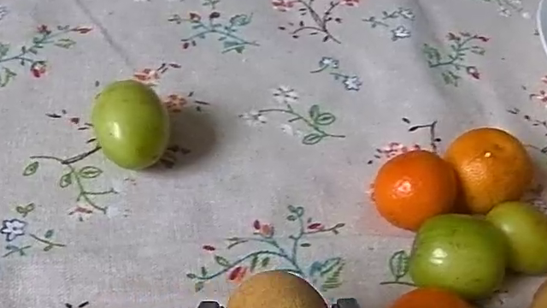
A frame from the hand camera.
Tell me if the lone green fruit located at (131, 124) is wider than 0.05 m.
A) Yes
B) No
B
